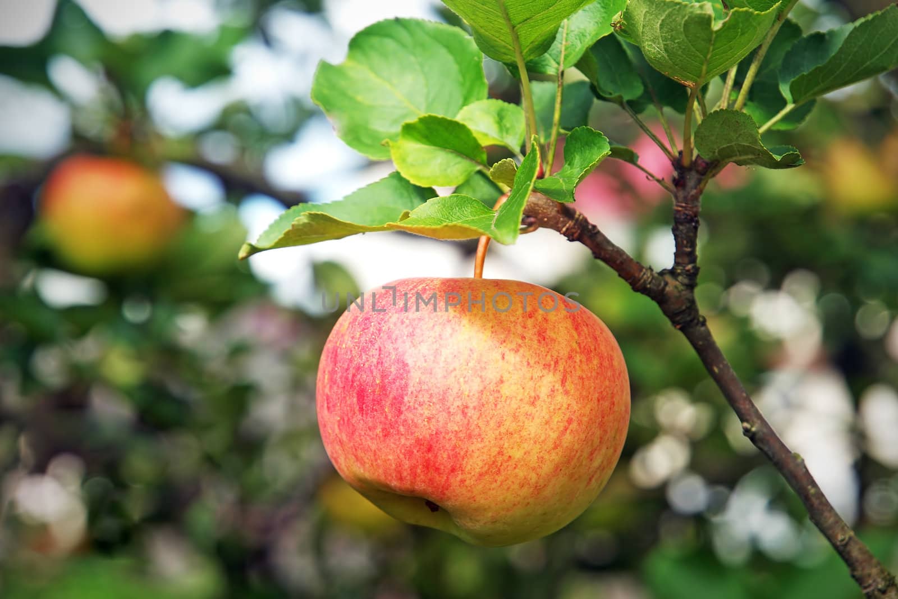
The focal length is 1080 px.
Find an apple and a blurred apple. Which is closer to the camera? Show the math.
Apple: at (472, 405), depth ≈ 26.4 cm
Blurred apple: at (108, 215), depth ≈ 54.7 cm
Compare the depths: 26.4 < 54.7
Closer: apple
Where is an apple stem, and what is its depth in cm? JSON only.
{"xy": [486, 242], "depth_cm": 30.4}
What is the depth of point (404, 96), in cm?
31.0
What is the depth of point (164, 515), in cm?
55.9
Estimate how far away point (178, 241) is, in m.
0.563
